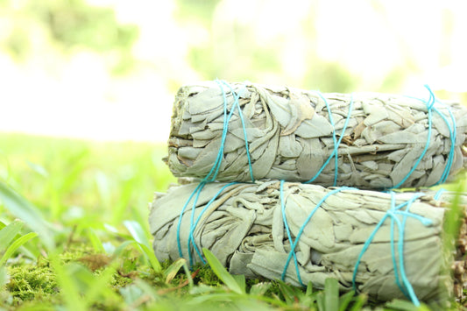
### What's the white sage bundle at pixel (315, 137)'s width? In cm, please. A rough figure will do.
3 centimeters.

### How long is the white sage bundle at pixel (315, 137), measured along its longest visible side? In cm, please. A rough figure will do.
11 centimeters.

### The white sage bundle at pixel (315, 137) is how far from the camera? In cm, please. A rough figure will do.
23 centimeters.

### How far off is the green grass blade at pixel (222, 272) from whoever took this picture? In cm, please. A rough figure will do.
21 centimeters.

